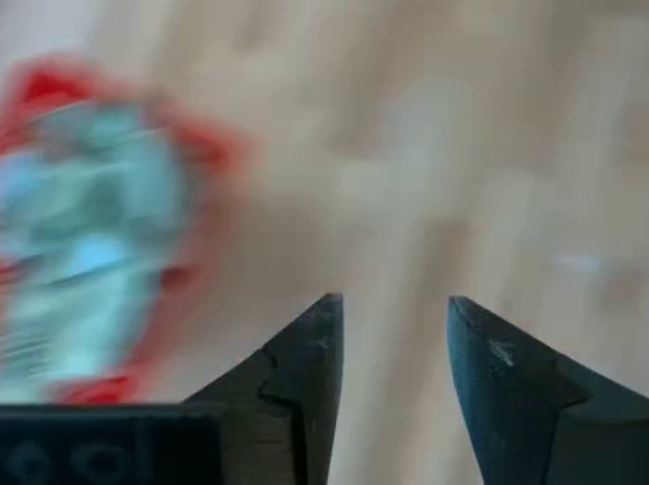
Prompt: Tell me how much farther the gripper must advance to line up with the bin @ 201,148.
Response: 0.175 metres

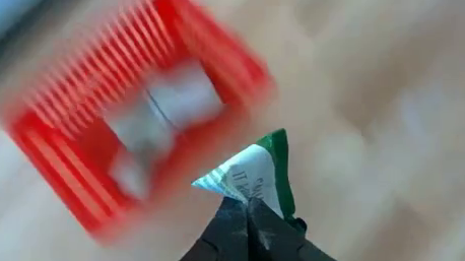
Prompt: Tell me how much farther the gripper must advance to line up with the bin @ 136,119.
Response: 0.163 metres

